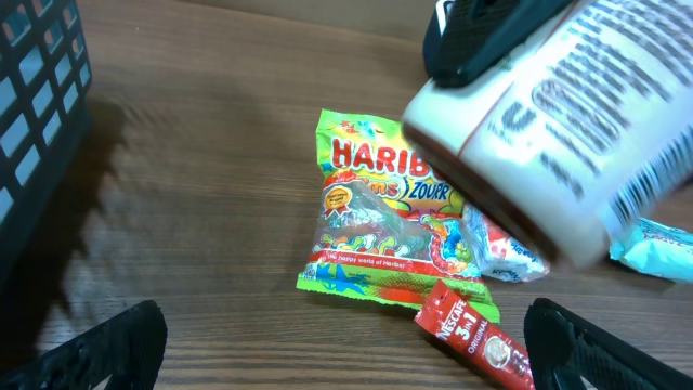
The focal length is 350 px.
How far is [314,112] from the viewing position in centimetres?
39.2

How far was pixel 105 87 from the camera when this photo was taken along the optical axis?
347 mm

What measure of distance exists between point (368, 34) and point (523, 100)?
0.55m

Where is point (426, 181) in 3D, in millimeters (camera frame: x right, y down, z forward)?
(64, -12, 291)

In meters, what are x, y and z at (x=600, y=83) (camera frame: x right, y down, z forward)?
(0.051, -0.023, 0.071)

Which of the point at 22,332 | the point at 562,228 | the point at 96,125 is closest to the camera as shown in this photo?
the point at 562,228

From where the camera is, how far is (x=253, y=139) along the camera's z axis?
0.34 meters

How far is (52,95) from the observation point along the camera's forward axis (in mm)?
223

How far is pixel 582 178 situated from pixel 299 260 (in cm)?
21.3

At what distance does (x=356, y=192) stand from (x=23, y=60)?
0.21 meters

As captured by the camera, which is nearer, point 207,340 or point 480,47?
point 480,47

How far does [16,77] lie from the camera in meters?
0.18

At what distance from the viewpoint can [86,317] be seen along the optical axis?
0.20 meters

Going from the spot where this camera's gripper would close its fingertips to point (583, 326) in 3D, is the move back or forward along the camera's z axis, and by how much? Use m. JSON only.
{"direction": "back", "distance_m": 0.019}

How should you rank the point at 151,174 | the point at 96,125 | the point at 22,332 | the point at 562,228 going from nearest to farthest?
the point at 562,228 → the point at 22,332 → the point at 151,174 → the point at 96,125

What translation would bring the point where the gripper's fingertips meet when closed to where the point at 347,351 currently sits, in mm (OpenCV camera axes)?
(0, 65, 127)

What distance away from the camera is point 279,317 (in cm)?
22.8

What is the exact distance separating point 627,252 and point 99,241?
414 mm

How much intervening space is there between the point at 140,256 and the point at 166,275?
0.079ft

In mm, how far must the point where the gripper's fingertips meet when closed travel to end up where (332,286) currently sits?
139

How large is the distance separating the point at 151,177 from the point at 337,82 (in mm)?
253

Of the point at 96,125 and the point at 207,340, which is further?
the point at 96,125

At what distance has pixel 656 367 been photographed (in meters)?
0.06

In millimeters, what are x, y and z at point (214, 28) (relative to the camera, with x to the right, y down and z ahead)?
(-183, -229, 478)

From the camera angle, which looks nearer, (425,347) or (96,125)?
(425,347)

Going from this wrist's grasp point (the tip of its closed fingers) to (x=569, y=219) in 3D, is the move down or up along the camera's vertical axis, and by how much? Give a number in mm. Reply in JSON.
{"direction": "up", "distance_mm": 29}

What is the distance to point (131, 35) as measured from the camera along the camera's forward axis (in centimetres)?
42.3
